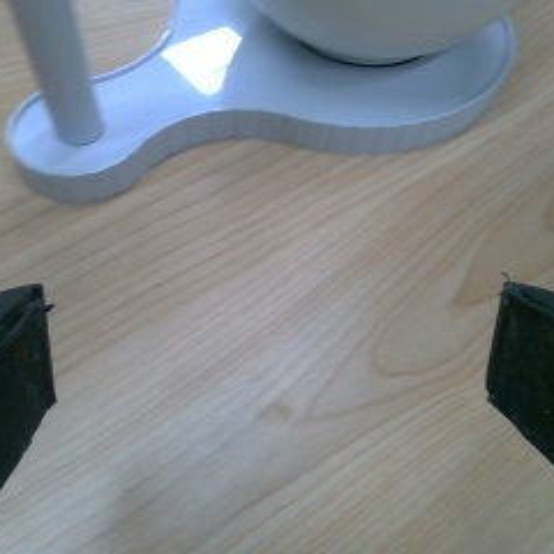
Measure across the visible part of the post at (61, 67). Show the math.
Real size ≈ 1.9 cm
Edge pixels: (36, 76), (86, 59)
Size in the image = √((86 - 36)² + (76 - 59)²) = 53 px
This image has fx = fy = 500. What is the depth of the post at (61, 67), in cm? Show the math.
Distance from the camera = focal length · real size / size in the image = 500 · 1.9 / 53 = 17.9 cm
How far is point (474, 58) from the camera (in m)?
0.231
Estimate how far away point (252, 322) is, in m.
0.173
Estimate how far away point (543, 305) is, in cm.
7.2
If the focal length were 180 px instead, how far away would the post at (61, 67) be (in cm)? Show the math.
Distance from the camera = focal length · real size / size in the image = 180 · 1.9 / 53 = 6.5 cm
